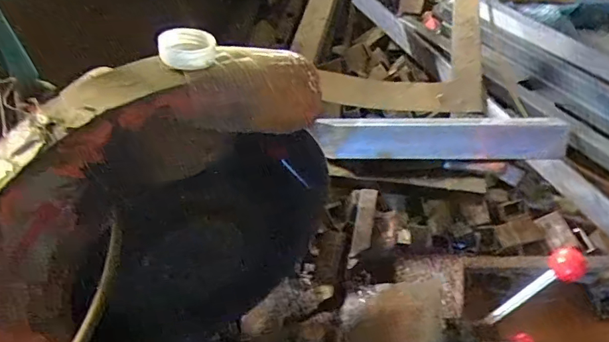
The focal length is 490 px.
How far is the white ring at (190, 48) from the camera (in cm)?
28.6
